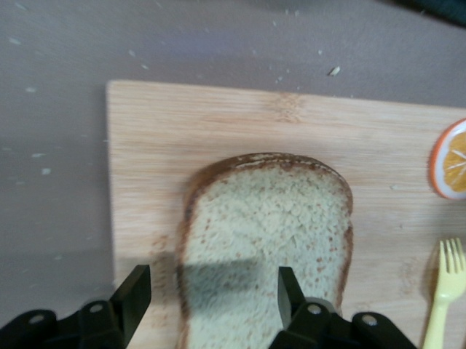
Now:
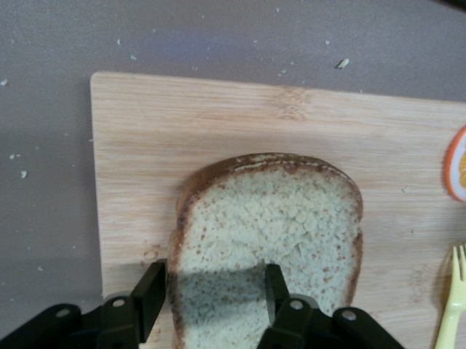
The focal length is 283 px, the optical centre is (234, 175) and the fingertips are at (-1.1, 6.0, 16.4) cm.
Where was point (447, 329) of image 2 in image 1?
[436, 319]
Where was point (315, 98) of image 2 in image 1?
[308, 103]
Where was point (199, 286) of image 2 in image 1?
[203, 273]
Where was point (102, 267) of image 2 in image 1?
[114, 256]
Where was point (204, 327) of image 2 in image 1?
[208, 311]
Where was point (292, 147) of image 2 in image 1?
[288, 147]
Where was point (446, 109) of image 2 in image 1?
[431, 113]
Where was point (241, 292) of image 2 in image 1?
[241, 279]
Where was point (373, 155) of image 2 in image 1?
[362, 154]
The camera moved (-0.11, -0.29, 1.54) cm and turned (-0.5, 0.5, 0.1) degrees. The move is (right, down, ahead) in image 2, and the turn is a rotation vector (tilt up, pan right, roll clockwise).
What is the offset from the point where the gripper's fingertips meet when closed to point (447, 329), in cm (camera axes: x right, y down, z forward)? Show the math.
In image 1: (436, 319)
Lens distortion: small
Without the rotation = (436, 319) rotated by (0.5, -0.5, -0.1) degrees = (432, 315)
Shift in x = 432 - 447 = -15 px
Pixels from centre = 432 - 234 = 198 px
Depth = (focal length * move right - pixels from centre * move ahead) / shift = (283 * (-0.11) - 198 * 1.54) / (-15) = (-31.13 - 304.92) / (-15) = -336.05 / (-15) = 22.4 cm
Right of the camera ~ 17.0 cm
Down from the camera ~ 12.3 cm
From the fingertips = (right, down, depth) - fingertips = (17.0, 12.3, 22.4) - (-1.1, 6.0, 16.4) = (18.1, 6.3, 6.0) cm
Between the fingers? no
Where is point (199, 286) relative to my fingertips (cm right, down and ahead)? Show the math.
In image 1: (203, 273)
Lens distortion: small
Without the rotation = (203, 273) rotated by (0.5, -0.5, -0.1) degrees = (201, 270)
Shift in y = 270 - 286 = -16 px
Pixels from centre = 270 - 175 = 95 px
Depth = (focal length * move down - pixels from centre * move ahead) / shift = (283 * (-0.29) - 95 * 1.54) / (-16) = (-82.07 - 146.3) / (-16) = -228.37 / (-16) = 14.3 cm
Right of the camera = (x - centre x) * depth / focal length = (199 - 234) * 14.3 / 283 = -1.8 cm
Down from the camera = (y - centre y) * depth / focal length = (286 - 175) * 14.3 / 283 = 5.6 cm
From the fingertips = (right, down, depth) - fingertips = (-1.8, 5.6, 14.3) - (-1.1, 6.0, 16.4) = (-0.7, -0.4, -2.1) cm
Between the fingers? yes
